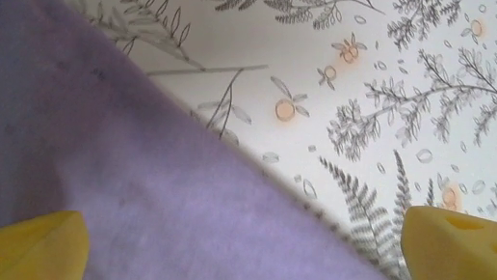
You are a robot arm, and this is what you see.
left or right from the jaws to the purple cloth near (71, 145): left
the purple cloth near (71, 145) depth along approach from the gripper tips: 0.024 metres
